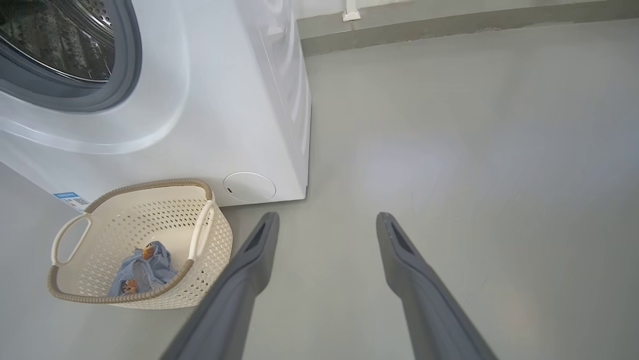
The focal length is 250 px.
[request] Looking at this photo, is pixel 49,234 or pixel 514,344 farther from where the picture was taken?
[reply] Pixel 49,234
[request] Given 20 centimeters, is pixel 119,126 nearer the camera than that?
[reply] No
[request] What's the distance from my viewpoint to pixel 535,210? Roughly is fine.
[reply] About 44 centimeters
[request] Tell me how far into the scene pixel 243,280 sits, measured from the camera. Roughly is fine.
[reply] About 7 centimeters
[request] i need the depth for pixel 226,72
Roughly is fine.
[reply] About 31 centimeters
